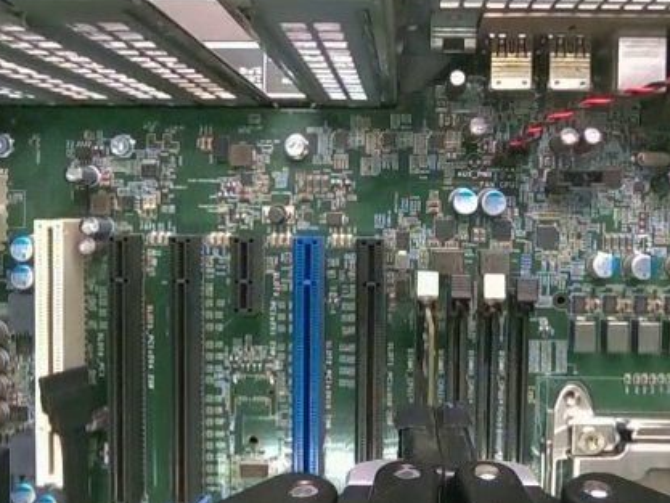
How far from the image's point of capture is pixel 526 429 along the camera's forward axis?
20.7 cm

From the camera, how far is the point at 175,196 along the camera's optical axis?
21.7cm

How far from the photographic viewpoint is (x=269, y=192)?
8.40 inches

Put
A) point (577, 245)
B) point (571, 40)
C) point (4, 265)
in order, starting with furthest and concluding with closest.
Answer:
1. point (4, 265)
2. point (577, 245)
3. point (571, 40)

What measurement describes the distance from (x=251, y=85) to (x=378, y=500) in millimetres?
124

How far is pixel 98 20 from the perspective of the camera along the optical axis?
4.64 inches

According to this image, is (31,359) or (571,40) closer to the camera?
(571,40)

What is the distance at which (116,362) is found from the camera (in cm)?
21.5

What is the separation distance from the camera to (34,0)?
0.11 metres

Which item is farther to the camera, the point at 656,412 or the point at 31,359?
the point at 31,359

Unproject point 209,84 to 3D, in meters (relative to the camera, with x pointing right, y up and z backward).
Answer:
(-0.035, 0.047, -0.179)

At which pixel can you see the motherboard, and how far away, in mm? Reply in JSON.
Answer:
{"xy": [370, 201], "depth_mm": 209}

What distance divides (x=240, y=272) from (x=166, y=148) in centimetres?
4.9

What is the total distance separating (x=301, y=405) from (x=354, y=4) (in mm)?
141

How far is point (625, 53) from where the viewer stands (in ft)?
0.56

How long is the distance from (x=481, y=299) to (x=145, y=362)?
0.11m

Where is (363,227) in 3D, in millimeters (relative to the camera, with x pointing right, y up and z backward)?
(10, 8, -210)

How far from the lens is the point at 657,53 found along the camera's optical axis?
0.17 m
